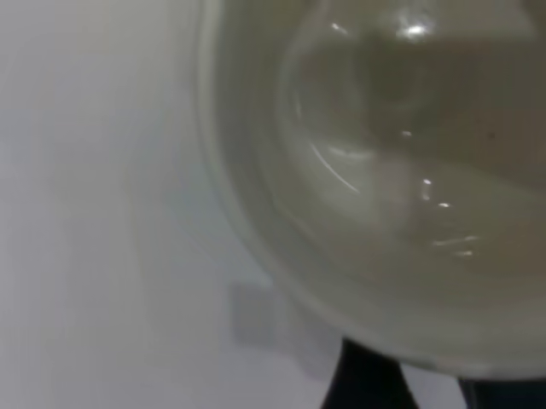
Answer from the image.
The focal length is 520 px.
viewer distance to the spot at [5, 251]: 0.217 m.
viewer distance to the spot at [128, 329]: 0.213 m.
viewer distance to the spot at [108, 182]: 0.201 m.
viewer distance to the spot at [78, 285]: 0.214 m.
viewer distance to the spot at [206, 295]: 0.204 m.
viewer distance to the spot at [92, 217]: 0.206 m.
